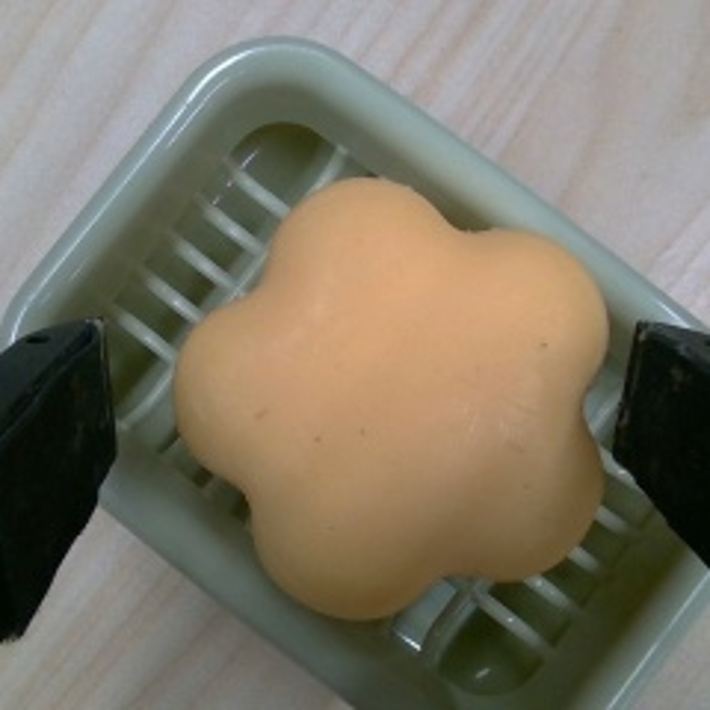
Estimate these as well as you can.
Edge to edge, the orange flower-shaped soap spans 2.1 inches.
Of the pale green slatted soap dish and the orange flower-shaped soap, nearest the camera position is the orange flower-shaped soap.
